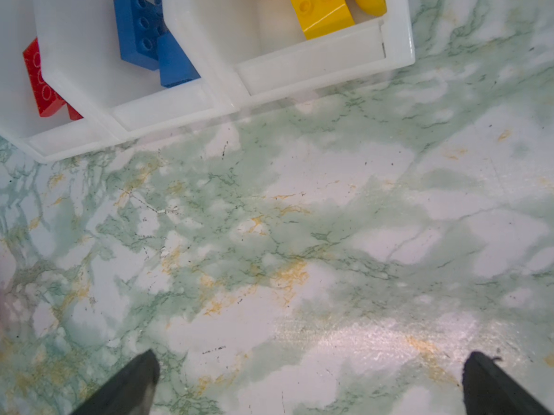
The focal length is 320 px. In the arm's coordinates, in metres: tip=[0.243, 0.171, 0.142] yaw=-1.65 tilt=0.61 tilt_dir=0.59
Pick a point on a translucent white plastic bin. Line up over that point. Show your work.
Translucent white plastic bin: at (230, 20)
Going straight down, the gripper lands at: (380, 269)
Error right in the image: about -0.087 m
Error up in the image: about 0.155 m
Image right, in the arm's axes = (cos(yaw), sin(yaw)) = (cos(-1.65), sin(-1.65)) = (-0.079, -0.997)
Image up, in the arm's axes = (-sin(yaw), cos(yaw)) = (0.997, -0.079)
Move = error right * image right + error up * image up = -0.087 * (-0.079, -0.997) + 0.155 * (0.997, -0.079) = (0.161, 0.074) m
Target = tip + move = (0.243, 0.171) + (0.161, 0.074) = (0.404, 0.245) m
Length of the move = sqrt(0.161^2 + 0.074^2) = 0.177 m
Lined up to begin with (within 0.02 m)? 0.177 >= 0.02, so no
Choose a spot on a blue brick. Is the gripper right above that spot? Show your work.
Blue brick: at (139, 23)
Going straight down, the gripper lands at: (380, 269)
Error right in the image: about -0.186 m
Error up in the image: about 0.178 m
Image right, in the arm's axes = (cos(yaw), sin(yaw)) = (cos(-1.65), sin(-1.65)) = (-0.079, -0.997)
Image up, in the arm's axes = (-sin(yaw), cos(yaw)) = (0.997, -0.079)
Move = error right * image right + error up * image up = -0.186 * (-0.079, -0.997) + 0.178 * (0.997, -0.079) = (0.192, 0.171) m
Target = tip + move = (0.243, 0.171) + (0.192, 0.171) = (0.435, 0.342) m
Length of the move = sqrt(0.192^2 + 0.171^2) = 0.257 m
Lined up (within 0.02 m)? 0.257 >= 0.02, so no
